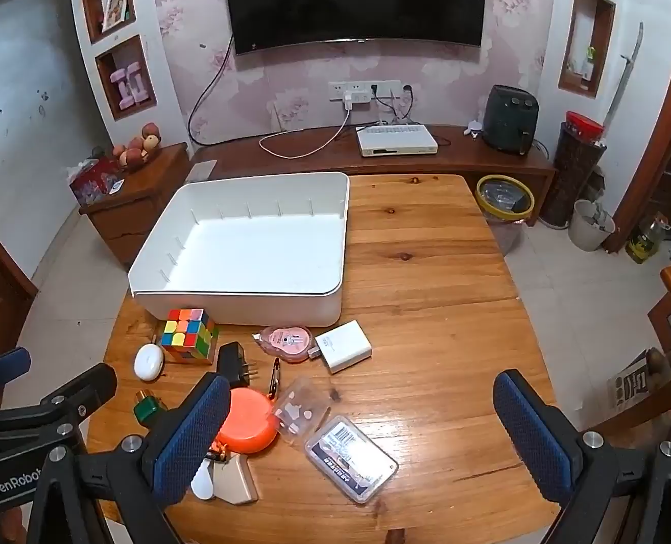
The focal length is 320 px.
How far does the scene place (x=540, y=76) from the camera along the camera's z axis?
1.083m

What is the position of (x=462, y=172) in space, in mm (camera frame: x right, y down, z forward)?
(524, -423, 1195)

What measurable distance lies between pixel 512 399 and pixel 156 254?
0.506 meters

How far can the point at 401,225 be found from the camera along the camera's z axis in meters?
0.523

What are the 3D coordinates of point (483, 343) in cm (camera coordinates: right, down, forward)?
(19.2, 9.3, 37.1)

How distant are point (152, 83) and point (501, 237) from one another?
5.640ft

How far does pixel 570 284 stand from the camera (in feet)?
3.805

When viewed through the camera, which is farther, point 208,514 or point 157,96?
point 157,96

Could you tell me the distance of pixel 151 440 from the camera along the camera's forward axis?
69 millimetres

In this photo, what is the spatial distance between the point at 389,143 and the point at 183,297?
1093mm

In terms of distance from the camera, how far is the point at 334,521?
25.2cm

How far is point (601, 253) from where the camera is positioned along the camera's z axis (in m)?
1.259

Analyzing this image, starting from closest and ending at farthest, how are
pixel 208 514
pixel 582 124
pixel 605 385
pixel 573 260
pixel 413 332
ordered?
pixel 208 514
pixel 413 332
pixel 605 385
pixel 582 124
pixel 573 260

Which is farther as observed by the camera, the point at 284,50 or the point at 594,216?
the point at 594,216

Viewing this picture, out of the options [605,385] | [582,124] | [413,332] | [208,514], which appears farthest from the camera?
[582,124]

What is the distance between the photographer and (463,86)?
4.070 feet

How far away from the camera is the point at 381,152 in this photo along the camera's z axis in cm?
119.9

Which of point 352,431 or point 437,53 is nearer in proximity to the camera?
point 352,431

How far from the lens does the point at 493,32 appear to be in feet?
3.272

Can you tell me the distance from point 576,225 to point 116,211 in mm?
2199

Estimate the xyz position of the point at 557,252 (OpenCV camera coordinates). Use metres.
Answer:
(1.100, -0.109, 1.288)

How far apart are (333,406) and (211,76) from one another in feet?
4.863

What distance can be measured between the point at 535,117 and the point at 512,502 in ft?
4.703
